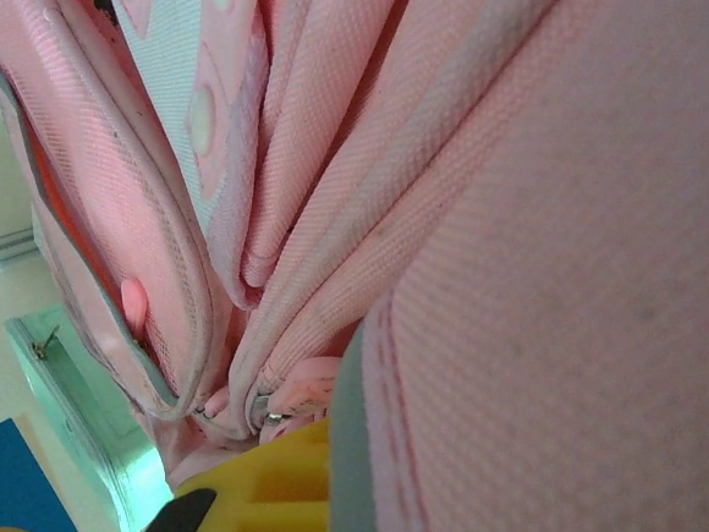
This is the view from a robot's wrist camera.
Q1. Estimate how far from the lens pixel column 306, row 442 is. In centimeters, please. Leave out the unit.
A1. 7.8

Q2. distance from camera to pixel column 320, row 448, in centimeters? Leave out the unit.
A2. 7.5

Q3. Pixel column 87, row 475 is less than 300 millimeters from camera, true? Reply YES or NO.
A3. NO

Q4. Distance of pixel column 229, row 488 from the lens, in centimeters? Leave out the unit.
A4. 6.4

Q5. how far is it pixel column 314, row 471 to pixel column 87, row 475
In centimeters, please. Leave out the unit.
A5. 64.5

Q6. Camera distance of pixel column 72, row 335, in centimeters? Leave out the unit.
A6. 53.7

